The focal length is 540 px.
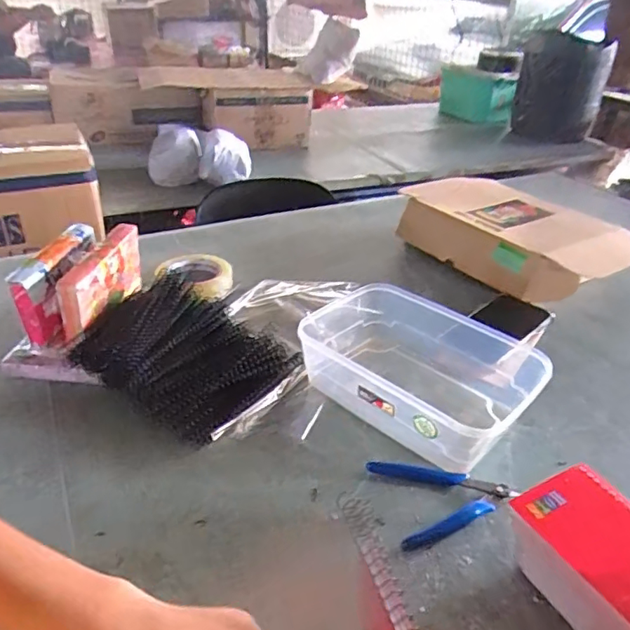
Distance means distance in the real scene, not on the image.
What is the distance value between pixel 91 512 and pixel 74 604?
22.3 centimetres

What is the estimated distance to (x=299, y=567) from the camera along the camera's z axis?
0.417 m

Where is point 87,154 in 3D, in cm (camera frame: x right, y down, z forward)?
(-52.7, -37.1, 124.9)

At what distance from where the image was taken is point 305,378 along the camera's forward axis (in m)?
0.616

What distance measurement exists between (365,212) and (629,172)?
75.49 inches

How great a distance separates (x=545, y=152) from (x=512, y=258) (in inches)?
66.24

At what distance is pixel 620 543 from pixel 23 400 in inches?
22.36

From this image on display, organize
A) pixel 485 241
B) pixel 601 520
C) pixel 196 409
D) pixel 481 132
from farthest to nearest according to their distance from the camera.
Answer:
pixel 481 132 → pixel 485 241 → pixel 196 409 → pixel 601 520

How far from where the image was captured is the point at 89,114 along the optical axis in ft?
5.972

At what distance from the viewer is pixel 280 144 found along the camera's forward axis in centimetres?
200.6

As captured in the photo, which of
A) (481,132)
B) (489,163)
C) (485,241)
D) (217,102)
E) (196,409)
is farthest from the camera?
(481,132)

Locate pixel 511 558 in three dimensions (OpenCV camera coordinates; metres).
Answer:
(0.159, 0.196, 0.436)

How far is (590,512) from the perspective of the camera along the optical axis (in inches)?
15.26

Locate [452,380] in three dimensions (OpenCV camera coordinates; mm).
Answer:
(153, 73, 601)

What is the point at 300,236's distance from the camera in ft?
3.304

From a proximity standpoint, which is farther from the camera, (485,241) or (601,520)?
(485,241)

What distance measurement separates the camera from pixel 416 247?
2.997 feet

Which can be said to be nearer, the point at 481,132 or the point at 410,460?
the point at 410,460

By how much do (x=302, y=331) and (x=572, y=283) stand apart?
42.2 cm

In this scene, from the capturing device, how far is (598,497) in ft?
1.313

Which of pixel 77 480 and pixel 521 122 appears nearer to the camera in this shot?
pixel 77 480

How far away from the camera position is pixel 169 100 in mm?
1966

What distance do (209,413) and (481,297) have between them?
0.482 m
